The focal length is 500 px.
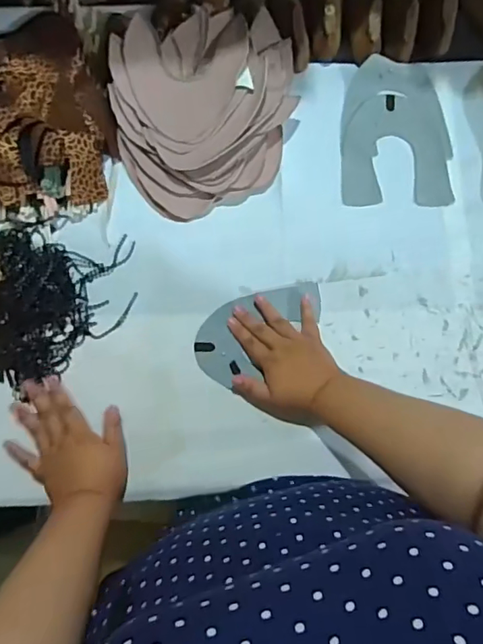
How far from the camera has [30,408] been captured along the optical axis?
0.61m

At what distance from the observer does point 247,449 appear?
1.995 feet

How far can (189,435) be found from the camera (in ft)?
1.99

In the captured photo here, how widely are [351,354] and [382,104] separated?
362 millimetres

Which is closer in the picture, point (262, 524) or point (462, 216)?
point (262, 524)

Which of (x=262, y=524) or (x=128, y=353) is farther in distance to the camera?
(x=128, y=353)

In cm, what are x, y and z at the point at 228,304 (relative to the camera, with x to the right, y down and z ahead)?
(-1.7, -2.3, 66.4)

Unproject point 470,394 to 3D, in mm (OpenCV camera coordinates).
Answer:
(290, 92, 639)

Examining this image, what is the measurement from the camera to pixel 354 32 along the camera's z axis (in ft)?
2.35

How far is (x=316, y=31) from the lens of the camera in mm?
720

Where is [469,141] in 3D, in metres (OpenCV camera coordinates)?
(0.318, -0.252, 0.705)

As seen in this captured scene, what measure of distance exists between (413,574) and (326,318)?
0.41 meters

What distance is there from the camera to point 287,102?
0.67 meters

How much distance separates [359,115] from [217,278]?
12.21 inches

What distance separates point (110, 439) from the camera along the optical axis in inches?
23.61

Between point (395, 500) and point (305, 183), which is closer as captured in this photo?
point (395, 500)

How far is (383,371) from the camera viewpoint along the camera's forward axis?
64.6cm

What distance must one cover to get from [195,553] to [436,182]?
56.2 cm

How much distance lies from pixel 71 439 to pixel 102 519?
0.345 feet

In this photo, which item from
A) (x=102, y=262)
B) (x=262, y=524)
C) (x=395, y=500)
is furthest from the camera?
(x=102, y=262)

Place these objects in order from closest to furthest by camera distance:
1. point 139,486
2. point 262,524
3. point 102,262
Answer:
point 262,524
point 139,486
point 102,262

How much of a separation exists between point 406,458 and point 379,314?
0.25 meters

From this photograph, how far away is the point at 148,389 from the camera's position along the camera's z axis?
24.40 inches
